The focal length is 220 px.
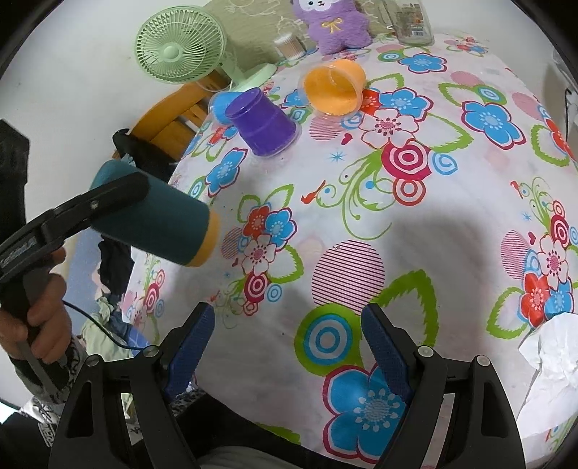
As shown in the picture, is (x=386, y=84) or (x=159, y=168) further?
(x=159, y=168)

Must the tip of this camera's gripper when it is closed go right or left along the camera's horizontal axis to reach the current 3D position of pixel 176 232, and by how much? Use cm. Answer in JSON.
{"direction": "left", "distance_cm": 7.5}

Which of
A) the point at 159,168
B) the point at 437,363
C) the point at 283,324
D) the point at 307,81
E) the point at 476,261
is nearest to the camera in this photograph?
the point at 437,363

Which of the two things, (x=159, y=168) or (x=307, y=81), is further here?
(x=159, y=168)

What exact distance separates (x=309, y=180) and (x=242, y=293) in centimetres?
13.2

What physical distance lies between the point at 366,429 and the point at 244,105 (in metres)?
0.321

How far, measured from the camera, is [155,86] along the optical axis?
562 millimetres

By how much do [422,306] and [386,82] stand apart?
0.293 metres

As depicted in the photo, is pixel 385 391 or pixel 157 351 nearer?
pixel 157 351

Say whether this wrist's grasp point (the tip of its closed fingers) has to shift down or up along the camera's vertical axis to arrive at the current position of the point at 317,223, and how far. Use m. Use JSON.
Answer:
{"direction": "up", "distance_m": 0.057}

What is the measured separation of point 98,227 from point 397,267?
20.3 centimetres

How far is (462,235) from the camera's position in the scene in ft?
0.416

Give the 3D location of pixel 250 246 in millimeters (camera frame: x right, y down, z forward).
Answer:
(-38, 0, 228)

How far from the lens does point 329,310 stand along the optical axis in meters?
0.162

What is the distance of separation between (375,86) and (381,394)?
350mm

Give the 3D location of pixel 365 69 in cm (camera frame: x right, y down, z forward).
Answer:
(12.9, -29.3, 26.2)

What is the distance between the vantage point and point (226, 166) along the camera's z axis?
325mm

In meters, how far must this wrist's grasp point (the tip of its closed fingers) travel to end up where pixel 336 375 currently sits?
0.066

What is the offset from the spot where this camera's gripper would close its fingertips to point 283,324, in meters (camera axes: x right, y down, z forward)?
(-0.004, 0.028, 0.047)

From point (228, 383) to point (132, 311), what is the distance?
0.908 ft

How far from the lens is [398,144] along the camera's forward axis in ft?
0.601

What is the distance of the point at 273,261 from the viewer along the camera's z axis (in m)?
0.206

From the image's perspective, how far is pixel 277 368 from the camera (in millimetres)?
162

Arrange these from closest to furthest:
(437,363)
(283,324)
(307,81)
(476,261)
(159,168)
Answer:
(437,363) < (476,261) < (283,324) < (307,81) < (159,168)

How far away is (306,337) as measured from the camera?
0.162 m

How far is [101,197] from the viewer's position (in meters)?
0.091

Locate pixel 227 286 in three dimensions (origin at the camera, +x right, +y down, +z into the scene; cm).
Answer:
(-6.3, 4.2, 22.5)
